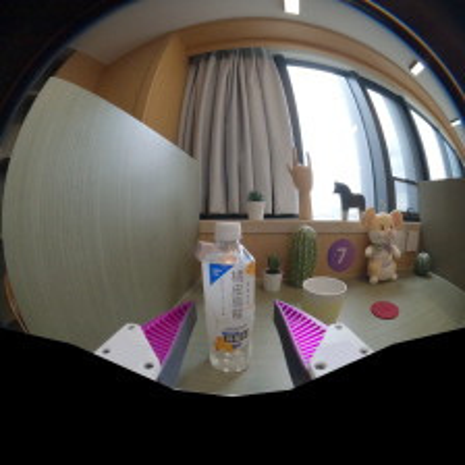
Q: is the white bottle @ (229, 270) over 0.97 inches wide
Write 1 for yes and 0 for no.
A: 1
